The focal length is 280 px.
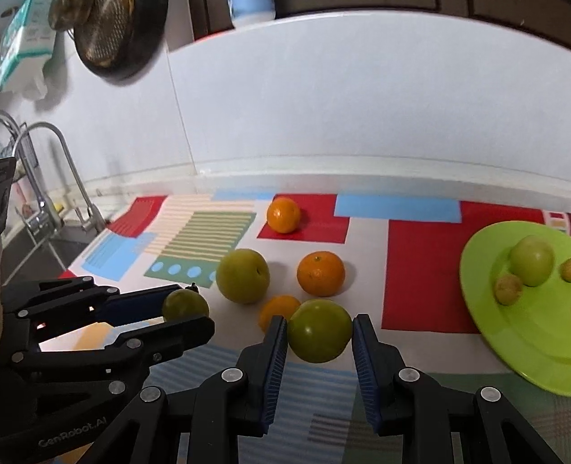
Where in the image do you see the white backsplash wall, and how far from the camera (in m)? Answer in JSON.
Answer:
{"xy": [361, 109], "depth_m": 0.301}

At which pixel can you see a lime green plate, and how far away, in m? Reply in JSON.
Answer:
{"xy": [550, 343], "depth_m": 0.136}

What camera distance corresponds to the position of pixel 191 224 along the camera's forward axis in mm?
388

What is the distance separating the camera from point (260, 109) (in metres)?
0.342

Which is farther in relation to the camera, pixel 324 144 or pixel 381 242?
pixel 324 144

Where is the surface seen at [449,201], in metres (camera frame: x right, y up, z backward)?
(0.202, 0.041, -0.301)

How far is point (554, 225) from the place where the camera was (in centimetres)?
22.7

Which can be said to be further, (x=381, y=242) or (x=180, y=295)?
(x=381, y=242)

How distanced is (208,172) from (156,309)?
31.0 centimetres

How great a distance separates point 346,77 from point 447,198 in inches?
7.62

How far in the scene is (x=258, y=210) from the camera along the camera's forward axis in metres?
0.375

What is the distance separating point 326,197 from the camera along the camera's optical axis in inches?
14.03

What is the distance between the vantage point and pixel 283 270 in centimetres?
28.0

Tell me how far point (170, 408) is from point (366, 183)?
327mm

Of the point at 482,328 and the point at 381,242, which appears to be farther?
the point at 381,242

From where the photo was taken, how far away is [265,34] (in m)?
0.277

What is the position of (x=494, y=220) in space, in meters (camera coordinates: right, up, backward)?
(0.246, 0.017, -0.263)

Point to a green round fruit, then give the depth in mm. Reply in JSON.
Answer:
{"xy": [320, 331], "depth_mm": 106}

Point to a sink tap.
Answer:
[73, 168]

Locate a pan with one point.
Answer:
[117, 23]

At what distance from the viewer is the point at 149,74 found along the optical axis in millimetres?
348

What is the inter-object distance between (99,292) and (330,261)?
0.178 m
